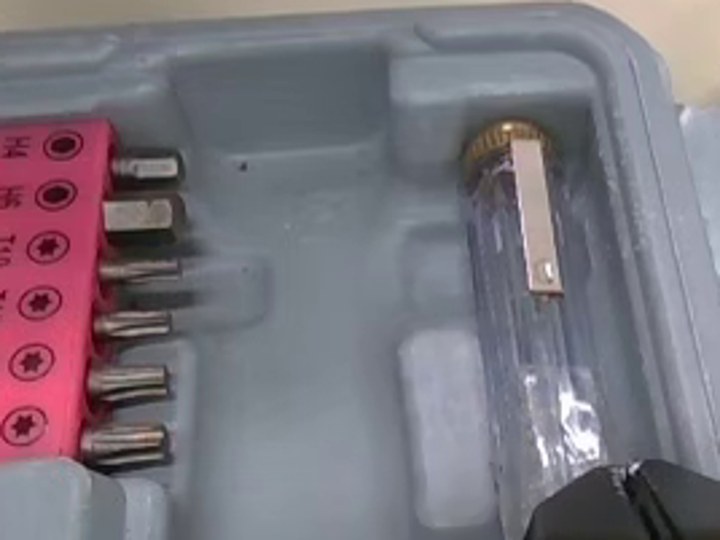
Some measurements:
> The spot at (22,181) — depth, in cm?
13.7
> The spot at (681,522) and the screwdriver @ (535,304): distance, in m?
0.045
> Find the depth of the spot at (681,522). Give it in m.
0.079
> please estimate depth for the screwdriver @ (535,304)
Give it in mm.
121
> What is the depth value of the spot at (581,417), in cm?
11.2
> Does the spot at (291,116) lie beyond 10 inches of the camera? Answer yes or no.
No
